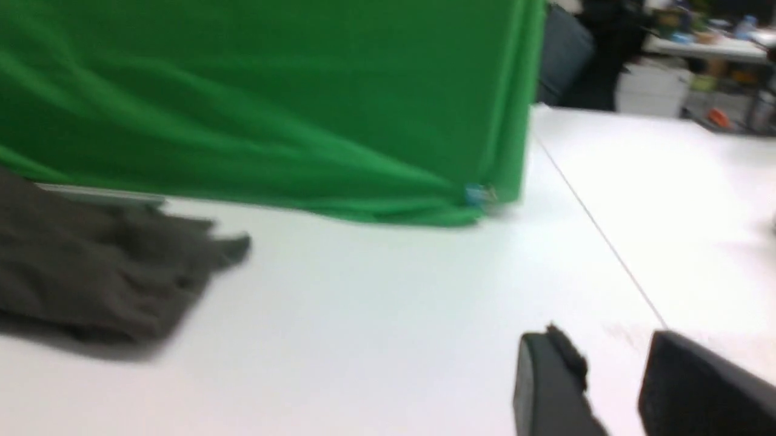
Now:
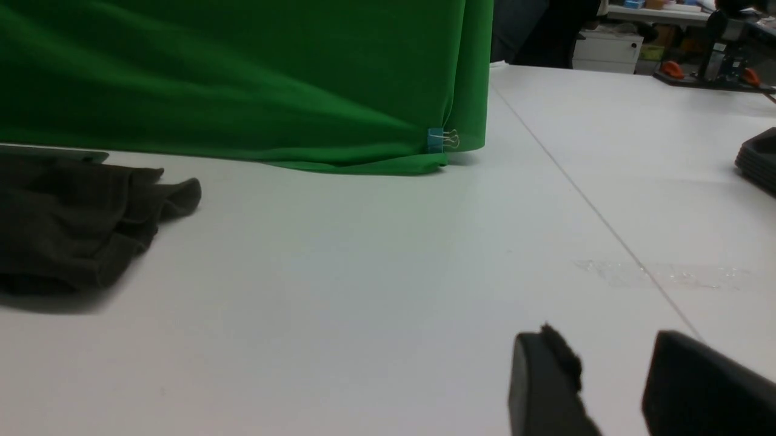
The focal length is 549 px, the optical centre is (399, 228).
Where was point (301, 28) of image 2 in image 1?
[349, 92]
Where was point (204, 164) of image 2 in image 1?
[256, 213]
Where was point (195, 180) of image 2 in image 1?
[248, 236]
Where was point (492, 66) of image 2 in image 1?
[534, 111]
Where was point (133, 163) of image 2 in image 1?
[192, 214]
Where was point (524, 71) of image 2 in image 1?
[565, 117]
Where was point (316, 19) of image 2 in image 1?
[363, 84]
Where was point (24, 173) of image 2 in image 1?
[94, 223]
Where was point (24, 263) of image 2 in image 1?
[94, 316]
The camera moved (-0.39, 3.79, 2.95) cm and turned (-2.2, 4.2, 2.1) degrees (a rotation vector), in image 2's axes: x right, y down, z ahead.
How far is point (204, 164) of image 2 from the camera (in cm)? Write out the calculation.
Same point in image 1: (256, 213)
Lens distortion: small
With the camera's turn undone = (256, 213) rotated by (2.2, -4.2, -2.1) degrees = (211, 197)
Disparity in y = 197 - 164 = 33 px
Pixels from centre = 197 - 228 = -31 px
Depth = (focal length * move down - pixels from centre * move ahead) / disparity = (549 * 3.79 - (-31) * 2.95) / 33 = (2080.71 - (-91.45)) / 33 = 2172.16 / 33 = 65.8 cm
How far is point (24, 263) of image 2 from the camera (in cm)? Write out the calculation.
Same point in image 1: (94, 316)
Lens distortion: small
With the camera's turn undone = (94, 316) rotated by (2.2, -4.2, -2.1) degrees = (44, 310)
Disparity in y = 310 - 263 = 47 px
Pixels from centre = 310 - 228 = 82 px
Depth = (focal length * move down - pixels from centre * move ahead) / disparity = (549 * 3.79 - 82 * 2.95) / 47 = (2080.71 - 241.9) / 47 = 1838.81 / 47 = 39.1 cm
